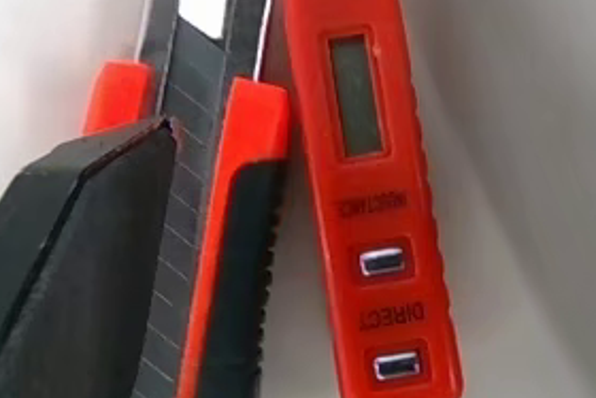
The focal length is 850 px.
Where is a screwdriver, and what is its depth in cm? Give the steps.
Location: (396, 352)
Endpoints: (286, 27), (398, 10)
Apparent size = sqrt((398 - 286)^2 + (27 - 10)^2) = 113 px
True size: about 1.6 cm
Distance from the camera = focal length * true size / apparent size = 850 * 1.6 / 113 = 12.0 cm
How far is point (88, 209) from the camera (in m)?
0.074
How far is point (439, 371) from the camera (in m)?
0.115
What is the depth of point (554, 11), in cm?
13.2
